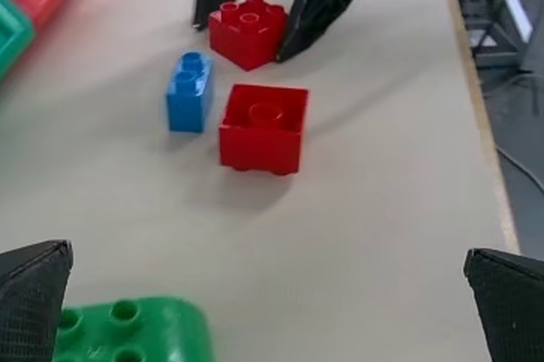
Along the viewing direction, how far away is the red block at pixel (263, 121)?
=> Around 0.231m.
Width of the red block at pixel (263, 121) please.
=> Around 0.032m.
